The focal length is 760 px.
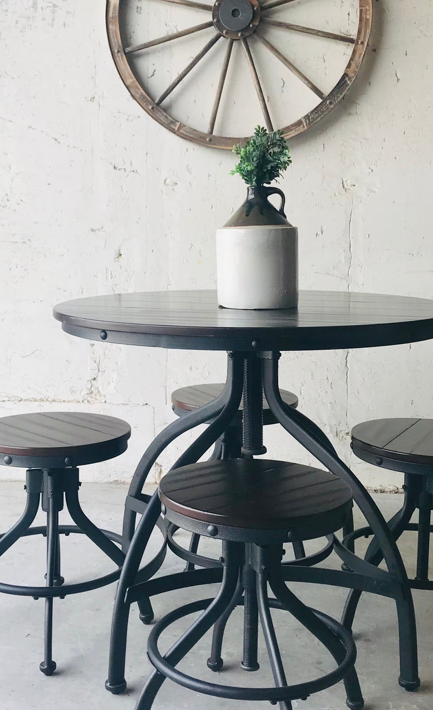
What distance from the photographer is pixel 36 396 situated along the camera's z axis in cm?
347

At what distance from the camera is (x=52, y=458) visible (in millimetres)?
1932

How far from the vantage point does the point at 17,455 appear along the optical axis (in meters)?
1.93

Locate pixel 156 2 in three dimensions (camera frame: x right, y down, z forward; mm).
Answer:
(-256, -1513, 3215)

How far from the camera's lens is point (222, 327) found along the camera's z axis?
1.50 meters

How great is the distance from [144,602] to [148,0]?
2.46 metres

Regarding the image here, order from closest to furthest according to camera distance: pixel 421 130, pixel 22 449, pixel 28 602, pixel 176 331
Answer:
1. pixel 176 331
2. pixel 22 449
3. pixel 28 602
4. pixel 421 130

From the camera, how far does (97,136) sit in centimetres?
332

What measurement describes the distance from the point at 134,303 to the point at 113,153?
1.46 metres

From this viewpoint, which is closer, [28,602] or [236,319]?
[236,319]

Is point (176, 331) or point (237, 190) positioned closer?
point (176, 331)

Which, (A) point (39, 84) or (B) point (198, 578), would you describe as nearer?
(B) point (198, 578)

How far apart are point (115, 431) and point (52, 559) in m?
0.38

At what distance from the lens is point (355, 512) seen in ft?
10.3

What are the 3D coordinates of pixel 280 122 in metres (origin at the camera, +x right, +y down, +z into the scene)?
(0.27, -0.99, 3.19)

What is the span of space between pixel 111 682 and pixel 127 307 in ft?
3.00

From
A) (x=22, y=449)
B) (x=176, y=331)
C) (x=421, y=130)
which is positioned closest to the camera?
(x=176, y=331)

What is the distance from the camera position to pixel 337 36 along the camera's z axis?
3072 millimetres

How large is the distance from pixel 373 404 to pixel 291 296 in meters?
1.55

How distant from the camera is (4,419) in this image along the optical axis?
227 cm

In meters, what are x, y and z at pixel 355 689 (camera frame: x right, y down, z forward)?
(0.32, 0.77, 1.74)

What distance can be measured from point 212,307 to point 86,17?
6.39 feet

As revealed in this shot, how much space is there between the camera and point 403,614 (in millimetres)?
1837
